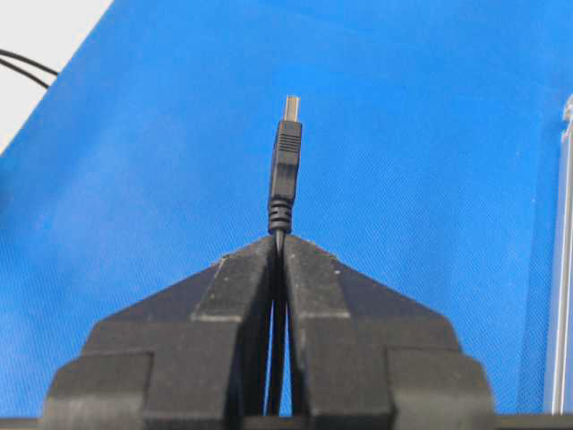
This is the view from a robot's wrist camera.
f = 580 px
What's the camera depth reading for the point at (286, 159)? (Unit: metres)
0.163 metres

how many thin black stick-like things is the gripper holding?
just one

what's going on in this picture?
a dark gripper is holding a thin black stick-like object with a pale tip over a blue surface.

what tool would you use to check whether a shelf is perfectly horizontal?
a spirit level

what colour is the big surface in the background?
it's bright blue.

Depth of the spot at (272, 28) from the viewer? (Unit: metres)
0.335 metres

